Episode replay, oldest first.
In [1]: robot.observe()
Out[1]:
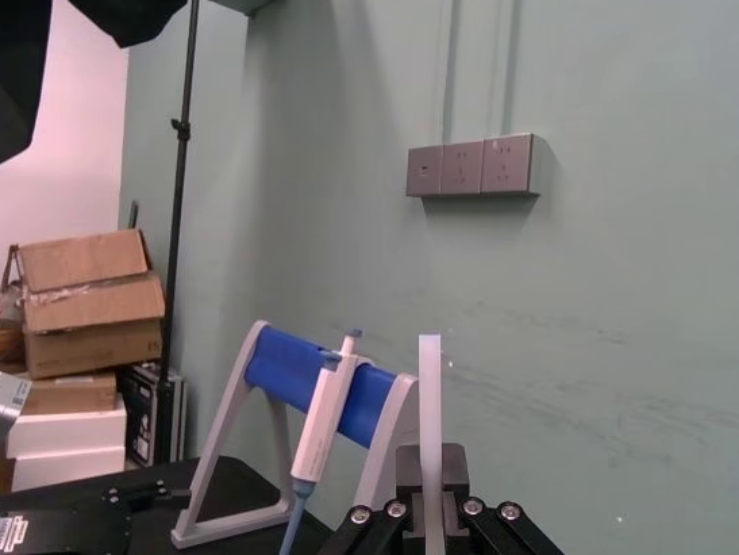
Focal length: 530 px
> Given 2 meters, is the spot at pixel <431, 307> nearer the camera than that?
yes
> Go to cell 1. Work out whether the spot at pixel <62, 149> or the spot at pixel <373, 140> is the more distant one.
spot at pixel <62, 149>
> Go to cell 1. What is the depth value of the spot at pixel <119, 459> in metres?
1.66
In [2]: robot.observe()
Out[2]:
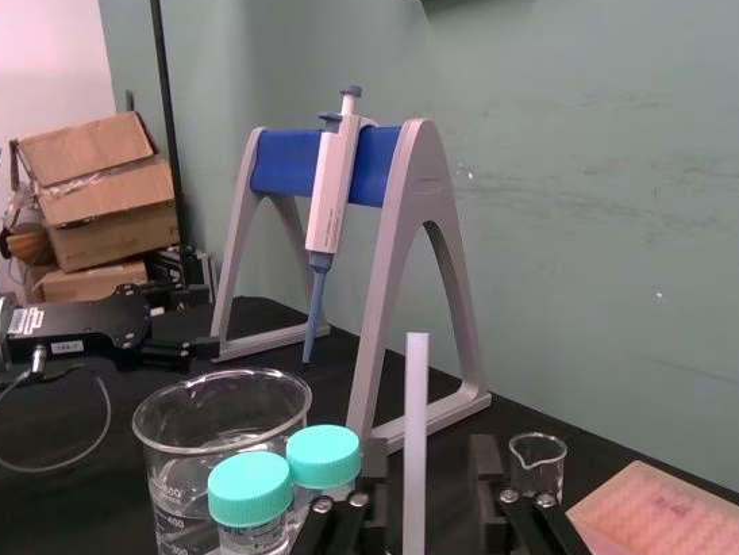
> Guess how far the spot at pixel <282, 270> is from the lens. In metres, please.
1.47
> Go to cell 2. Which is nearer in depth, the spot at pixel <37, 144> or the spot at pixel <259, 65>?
spot at pixel <259, 65>
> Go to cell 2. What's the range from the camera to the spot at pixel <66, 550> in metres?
0.36
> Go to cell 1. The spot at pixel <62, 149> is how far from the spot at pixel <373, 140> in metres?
1.83
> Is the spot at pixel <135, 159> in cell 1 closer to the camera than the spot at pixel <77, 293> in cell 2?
no
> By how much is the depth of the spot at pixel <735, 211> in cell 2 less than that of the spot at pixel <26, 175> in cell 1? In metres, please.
1.70
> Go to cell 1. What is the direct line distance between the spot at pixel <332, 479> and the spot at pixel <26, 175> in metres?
1.94
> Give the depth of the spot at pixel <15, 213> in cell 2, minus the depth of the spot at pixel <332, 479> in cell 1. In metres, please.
0.50
